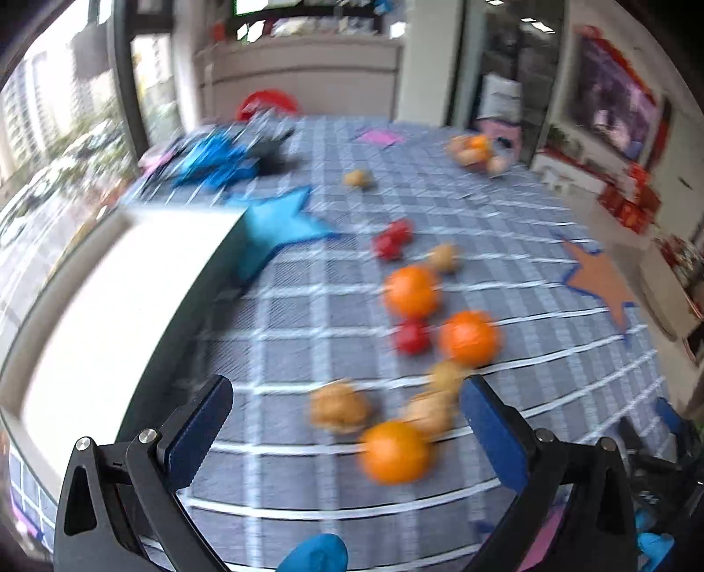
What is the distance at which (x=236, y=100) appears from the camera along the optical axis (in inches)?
42.99

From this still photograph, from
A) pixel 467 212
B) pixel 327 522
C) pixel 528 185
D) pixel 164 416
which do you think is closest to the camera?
pixel 327 522

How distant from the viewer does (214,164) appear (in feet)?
0.977

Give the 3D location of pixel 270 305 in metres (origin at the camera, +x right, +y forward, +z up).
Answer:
(-0.056, 0.195, -0.004)

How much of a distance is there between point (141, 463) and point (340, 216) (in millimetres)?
263

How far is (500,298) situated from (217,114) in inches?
63.52

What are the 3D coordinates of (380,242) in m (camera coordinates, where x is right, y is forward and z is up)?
(0.029, 0.222, 0.049)

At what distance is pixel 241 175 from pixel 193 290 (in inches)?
8.36

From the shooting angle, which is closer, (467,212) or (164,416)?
(164,416)

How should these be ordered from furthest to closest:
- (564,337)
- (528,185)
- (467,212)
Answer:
(528,185) > (467,212) > (564,337)

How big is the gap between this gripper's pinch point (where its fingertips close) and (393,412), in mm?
46

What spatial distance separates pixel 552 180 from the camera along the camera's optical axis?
1.674 m

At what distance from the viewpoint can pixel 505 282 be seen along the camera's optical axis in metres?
0.223

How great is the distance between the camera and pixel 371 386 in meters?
0.160

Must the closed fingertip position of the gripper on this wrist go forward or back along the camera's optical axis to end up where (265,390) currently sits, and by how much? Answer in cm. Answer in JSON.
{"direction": "forward", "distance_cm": 2.4}

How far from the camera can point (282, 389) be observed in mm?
156

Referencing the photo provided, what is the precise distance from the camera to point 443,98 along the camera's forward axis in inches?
43.80

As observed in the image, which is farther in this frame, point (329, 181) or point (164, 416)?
point (329, 181)

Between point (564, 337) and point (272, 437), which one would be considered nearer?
point (272, 437)

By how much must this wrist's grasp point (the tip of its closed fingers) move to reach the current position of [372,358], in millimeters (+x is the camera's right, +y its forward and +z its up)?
(18, 41, -3)

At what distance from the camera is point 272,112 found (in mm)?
1008

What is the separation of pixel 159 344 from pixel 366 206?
24.1 centimetres

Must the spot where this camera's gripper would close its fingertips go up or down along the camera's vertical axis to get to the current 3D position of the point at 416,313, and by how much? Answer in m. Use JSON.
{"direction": "up", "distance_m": 0.026}

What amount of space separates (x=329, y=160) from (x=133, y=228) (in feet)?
0.946

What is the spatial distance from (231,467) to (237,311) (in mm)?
111

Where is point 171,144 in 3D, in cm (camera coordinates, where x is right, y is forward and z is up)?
(-41.3, 46.2, 36.9)

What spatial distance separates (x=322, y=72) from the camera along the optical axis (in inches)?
41.70
